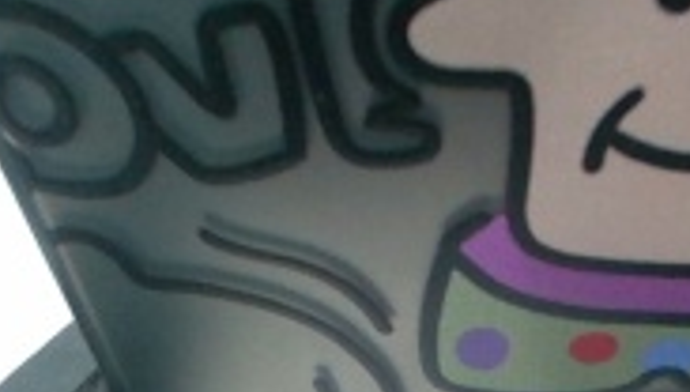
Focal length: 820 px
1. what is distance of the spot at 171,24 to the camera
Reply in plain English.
In this image, the depth of the spot at 171,24 is roughly 4.6 cm.
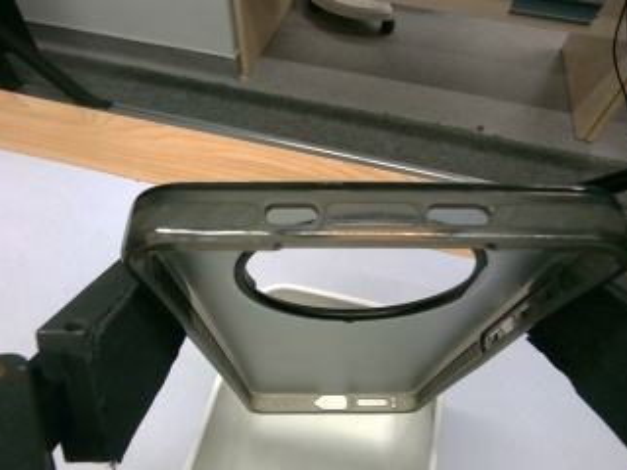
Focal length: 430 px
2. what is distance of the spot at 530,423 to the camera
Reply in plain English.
In this image, the depth of the spot at 530,423 is roughly 26.4 cm.
